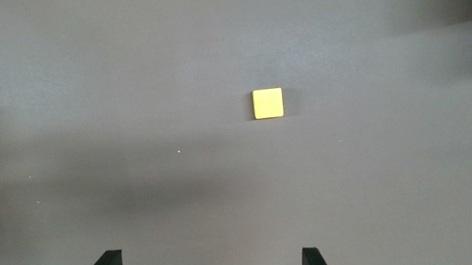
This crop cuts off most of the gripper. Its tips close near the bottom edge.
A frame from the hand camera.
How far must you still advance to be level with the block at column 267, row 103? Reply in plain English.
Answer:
The block at column 267, row 103: 37.7 centimeters.
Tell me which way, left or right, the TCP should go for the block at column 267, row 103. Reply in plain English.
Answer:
The answer is right.
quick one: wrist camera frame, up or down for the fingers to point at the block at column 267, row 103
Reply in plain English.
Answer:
Up.
